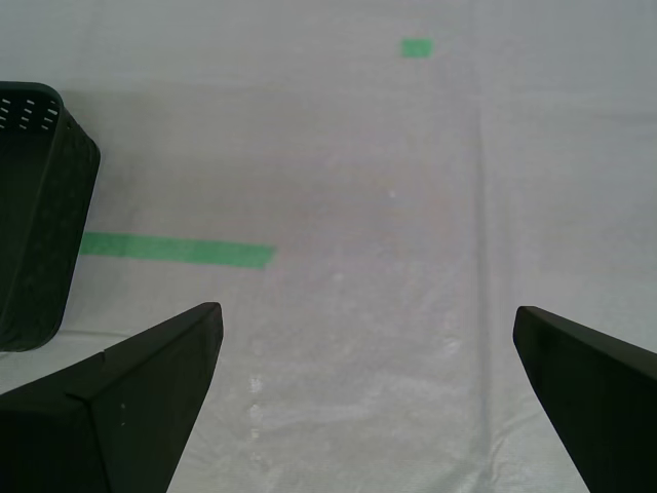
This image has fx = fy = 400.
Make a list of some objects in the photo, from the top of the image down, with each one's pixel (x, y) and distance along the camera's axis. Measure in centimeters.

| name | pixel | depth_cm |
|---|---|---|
| green tape strip | [411, 47] | 36.8 |
| dark green plastic basket | [49, 166] | 26.9 |
| green tape strip | [113, 244] | 31.3 |

